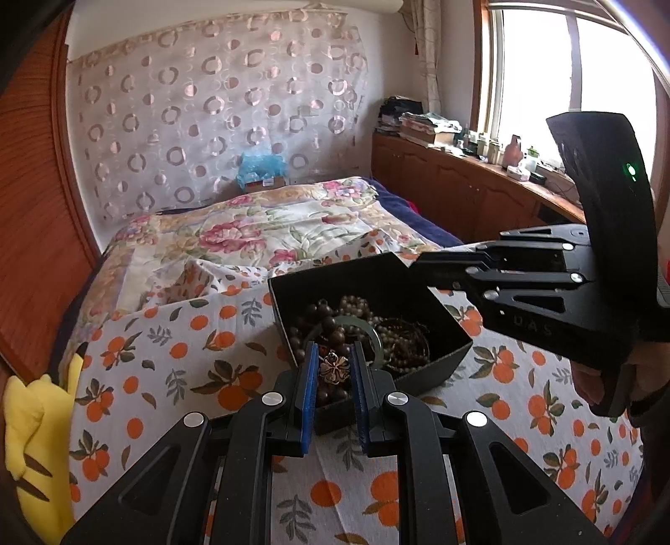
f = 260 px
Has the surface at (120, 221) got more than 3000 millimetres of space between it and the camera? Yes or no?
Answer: No
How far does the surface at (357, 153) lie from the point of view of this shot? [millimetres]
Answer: 2005 millimetres
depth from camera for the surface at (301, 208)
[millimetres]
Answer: 1158 millimetres
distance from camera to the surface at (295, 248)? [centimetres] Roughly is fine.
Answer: 89 centimetres
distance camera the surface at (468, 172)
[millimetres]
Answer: 1265 millimetres
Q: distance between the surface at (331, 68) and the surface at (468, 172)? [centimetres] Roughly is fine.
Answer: 130 centimetres
